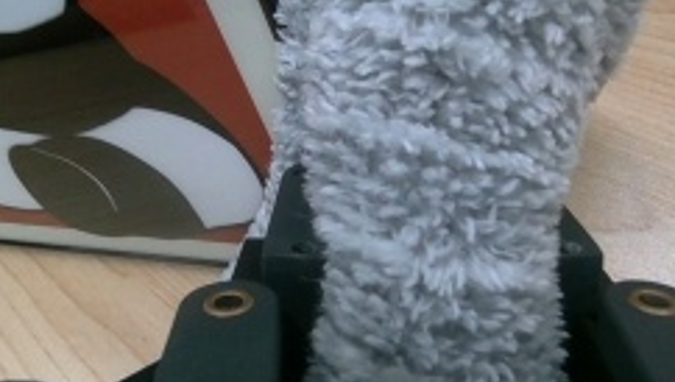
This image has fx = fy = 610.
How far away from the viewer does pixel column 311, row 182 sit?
Somewhere near 78 millimeters.
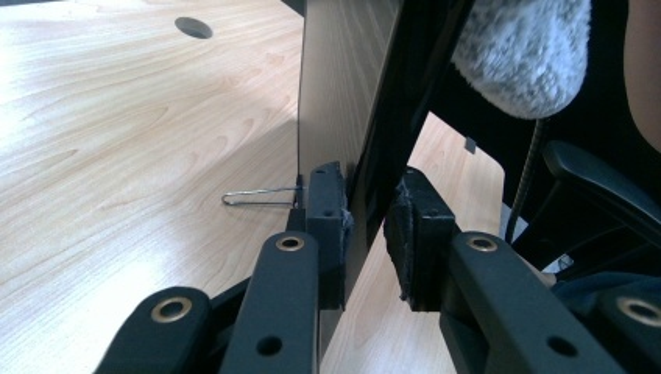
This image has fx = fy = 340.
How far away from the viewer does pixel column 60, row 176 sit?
Somewhere near 258 millimeters.
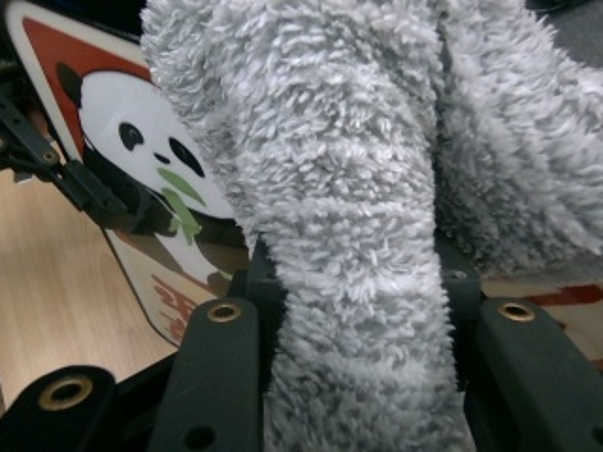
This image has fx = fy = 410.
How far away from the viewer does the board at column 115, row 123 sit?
Somewhere near 176 millimeters.
